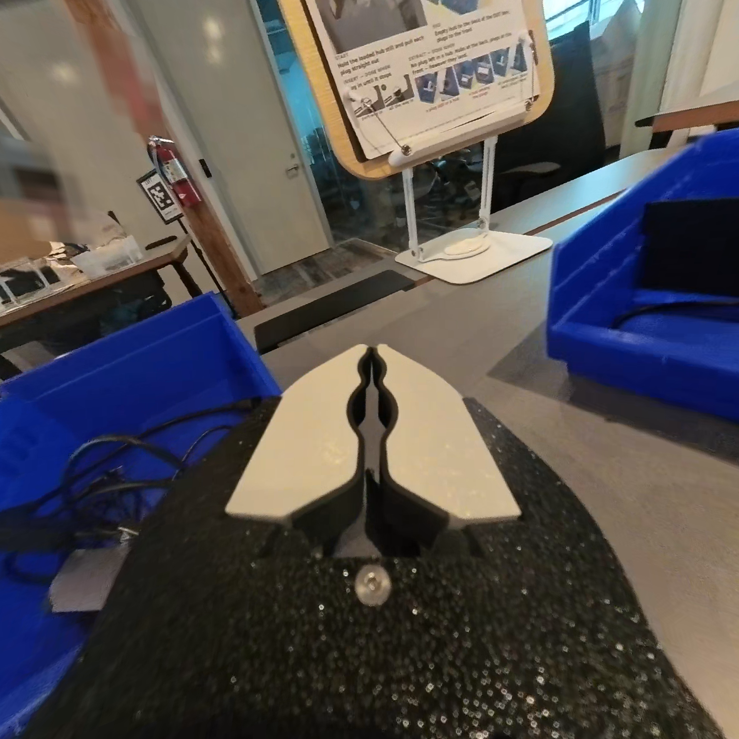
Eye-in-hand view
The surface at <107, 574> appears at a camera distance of 18.8 cm.
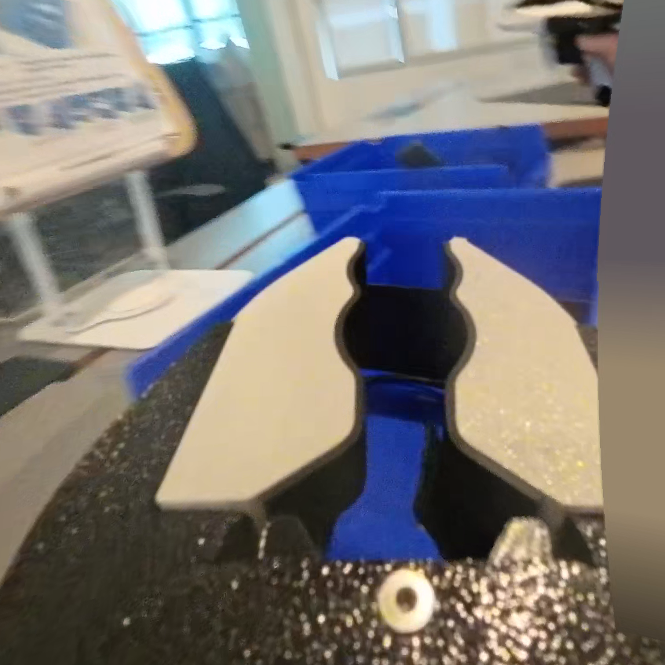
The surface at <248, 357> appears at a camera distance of 9.1 cm.
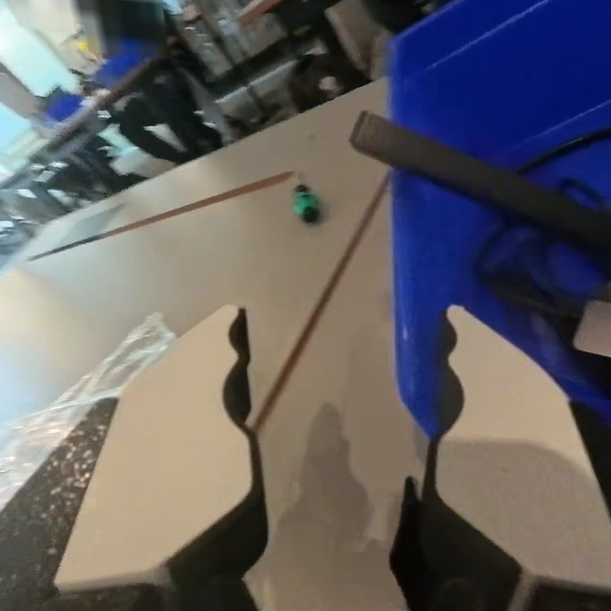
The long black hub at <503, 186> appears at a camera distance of 15.2 cm.
